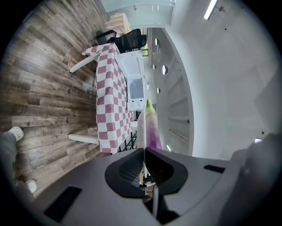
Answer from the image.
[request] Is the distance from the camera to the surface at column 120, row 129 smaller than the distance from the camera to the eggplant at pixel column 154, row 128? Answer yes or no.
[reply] No
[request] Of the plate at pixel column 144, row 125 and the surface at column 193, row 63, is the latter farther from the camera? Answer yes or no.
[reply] Yes
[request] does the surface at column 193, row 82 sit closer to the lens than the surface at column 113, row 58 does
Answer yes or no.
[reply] No
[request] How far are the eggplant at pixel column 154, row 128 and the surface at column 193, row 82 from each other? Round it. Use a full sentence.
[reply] The real-world distance between the eggplant at pixel column 154, row 128 and the surface at column 193, row 82 is approximately 83 inches.
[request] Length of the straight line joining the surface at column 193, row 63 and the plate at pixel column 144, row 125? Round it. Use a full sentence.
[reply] Taking depth into account, the surface at column 193, row 63 and the plate at pixel column 144, row 125 are 105 inches apart.
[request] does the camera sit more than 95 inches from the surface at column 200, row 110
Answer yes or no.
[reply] No
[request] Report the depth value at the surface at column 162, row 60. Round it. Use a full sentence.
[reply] The distance between the camera and the surface at column 162, row 60 comes out to 184 inches.
